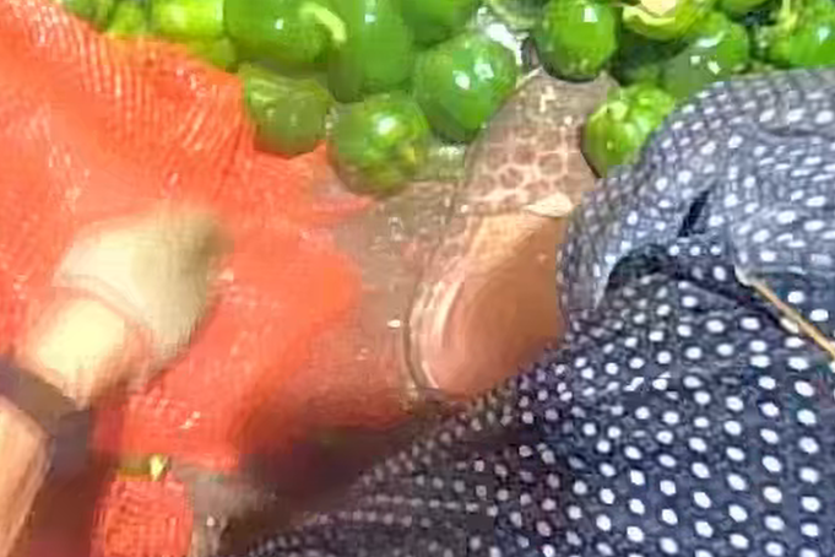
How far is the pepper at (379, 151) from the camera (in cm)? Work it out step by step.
Edge pixels: (327, 144), (430, 144)
Real span ≈ 6.7 cm
Span in pixels = 430 - 327 = 103 px
Focal length ≈ 980 px
Depth = focal length * real span / span in pixels = 980 * 6.7 / 103 = 63.7 cm
